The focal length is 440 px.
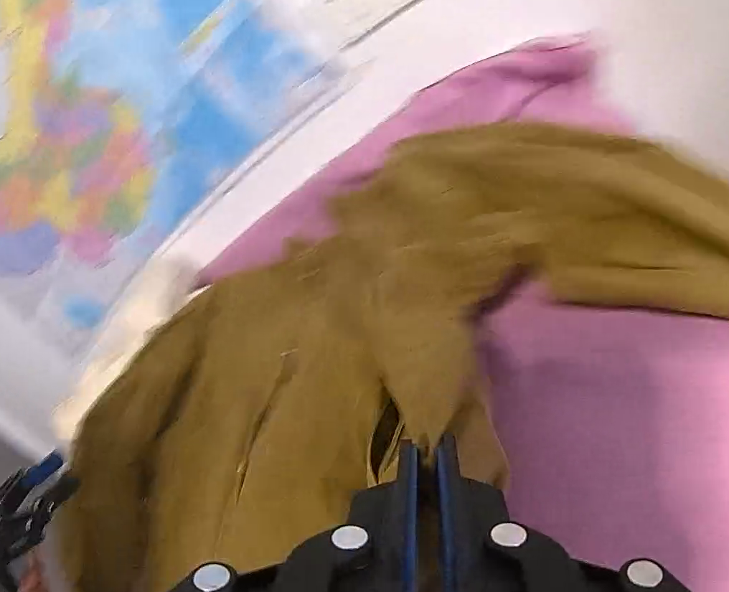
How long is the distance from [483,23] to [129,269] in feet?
2.213

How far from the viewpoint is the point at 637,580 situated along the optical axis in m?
0.052

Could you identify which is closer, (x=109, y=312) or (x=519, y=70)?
(x=519, y=70)

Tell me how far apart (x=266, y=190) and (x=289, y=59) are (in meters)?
0.193

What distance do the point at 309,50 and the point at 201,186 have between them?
25.1cm

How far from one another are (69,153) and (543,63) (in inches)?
27.68

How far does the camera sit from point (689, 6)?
378 mm

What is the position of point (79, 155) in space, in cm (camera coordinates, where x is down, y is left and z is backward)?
(-23.5, 46.7, -58.7)

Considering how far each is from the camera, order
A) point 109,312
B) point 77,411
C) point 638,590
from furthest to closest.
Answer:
point 109,312 > point 77,411 > point 638,590

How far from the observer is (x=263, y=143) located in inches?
22.73

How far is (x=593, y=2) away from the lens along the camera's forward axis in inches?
16.22

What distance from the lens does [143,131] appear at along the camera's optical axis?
568 mm

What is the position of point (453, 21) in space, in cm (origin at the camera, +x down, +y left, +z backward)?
(-33.8, -9.6, -46.0)

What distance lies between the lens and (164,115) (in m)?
0.554

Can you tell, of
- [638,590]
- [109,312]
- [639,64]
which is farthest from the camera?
[109,312]

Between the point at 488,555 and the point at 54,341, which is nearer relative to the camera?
the point at 488,555

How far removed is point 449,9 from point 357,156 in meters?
0.226

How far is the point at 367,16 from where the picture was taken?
0.466 m

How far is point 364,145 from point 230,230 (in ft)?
0.811

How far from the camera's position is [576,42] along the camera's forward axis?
17.35 inches

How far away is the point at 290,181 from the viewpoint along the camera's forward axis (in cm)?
60.9

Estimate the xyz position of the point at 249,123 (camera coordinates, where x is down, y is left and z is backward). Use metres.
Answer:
(-0.235, 0.160, -0.561)

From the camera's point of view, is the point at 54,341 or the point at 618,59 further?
the point at 54,341
